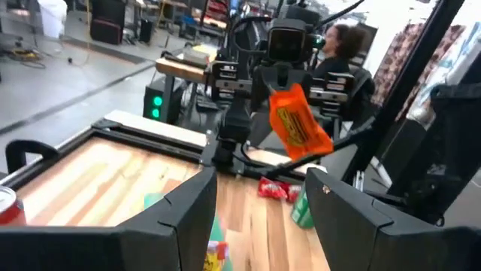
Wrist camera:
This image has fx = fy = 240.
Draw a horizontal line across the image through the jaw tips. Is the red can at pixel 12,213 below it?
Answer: yes
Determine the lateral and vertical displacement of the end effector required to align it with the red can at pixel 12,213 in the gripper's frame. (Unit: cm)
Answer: 29.9 centimeters to the left and 13.7 centimeters down
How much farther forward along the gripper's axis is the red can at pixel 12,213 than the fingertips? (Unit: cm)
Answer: 15.5 centimeters
